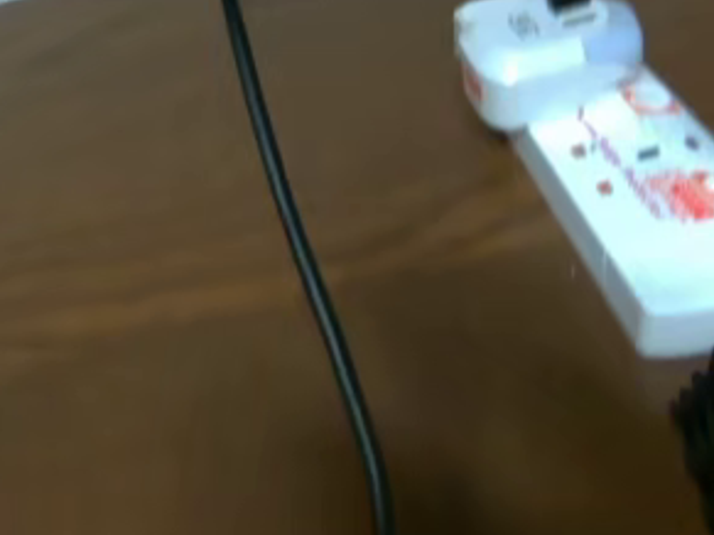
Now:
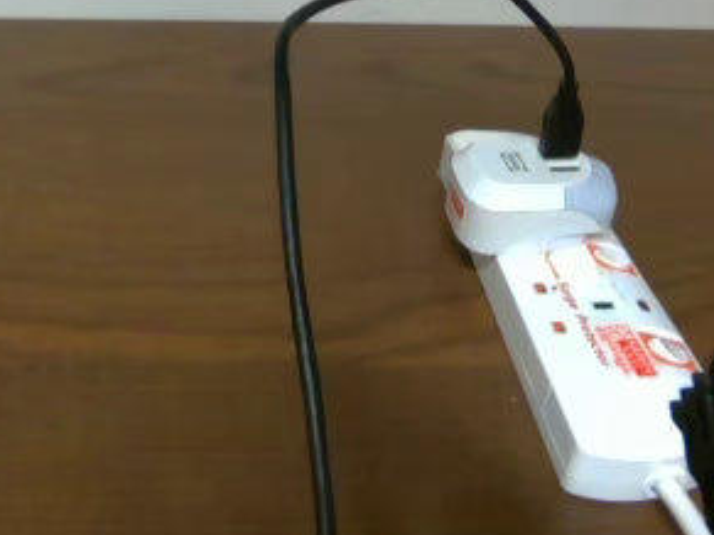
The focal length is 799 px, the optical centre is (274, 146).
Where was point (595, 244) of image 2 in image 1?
[629, 89]
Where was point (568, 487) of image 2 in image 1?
[642, 350]
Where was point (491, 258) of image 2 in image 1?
[522, 132]
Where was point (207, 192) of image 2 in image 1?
[223, 132]
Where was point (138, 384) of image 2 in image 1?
[191, 343]
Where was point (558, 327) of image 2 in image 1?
[604, 188]
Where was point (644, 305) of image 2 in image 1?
[692, 143]
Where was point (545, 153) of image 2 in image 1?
[555, 8]
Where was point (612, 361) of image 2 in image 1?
[666, 212]
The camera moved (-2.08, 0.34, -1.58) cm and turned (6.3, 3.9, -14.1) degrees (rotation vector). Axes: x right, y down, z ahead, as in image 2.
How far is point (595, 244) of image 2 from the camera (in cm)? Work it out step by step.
In image 1: (629, 89)
Lens distortion: small
With the camera's turn undone = (629, 89) rotated by (-6.3, -3.9, 14.1) degrees = (560, 256)
Parallax in x = 560 - 595 = -35 px
Pixels from centre = 560 - 274 = 286 px
Depth = (focal length * move right - pixels from centre * move ahead) / parallax = (799 * (-2.08) - 286 * (-1.58)) / (-35) = (-1661.92 - (-451.88)) / (-35) = -1210.04 / (-35) = 34.6 cm
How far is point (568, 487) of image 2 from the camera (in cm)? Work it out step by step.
In image 1: (642, 350)
Lens distortion: small
With the camera's turn undone = (642, 350) rotated by (-6.3, -3.9, 14.1) degrees = (520, 518)
Parallax in x = 520 - 568 = -48 px
Pixels from centre = 520 - 274 = 246 px
Depth = (focal length * move right - pixels from centre * move ahead) / parallax = (799 * (-2.08) - 246 * (-1.58)) / (-48) = (-1661.92 - (-388.68)) / (-48) = -1273.24 / (-48) = 26.5 cm
